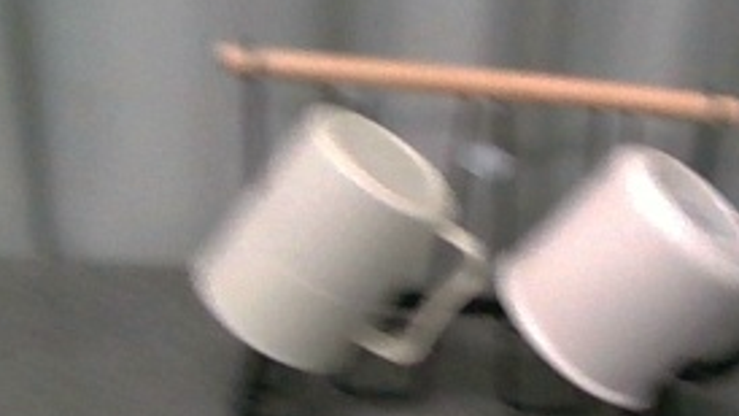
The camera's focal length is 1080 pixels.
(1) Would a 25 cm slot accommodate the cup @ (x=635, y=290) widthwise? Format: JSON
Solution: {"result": true}
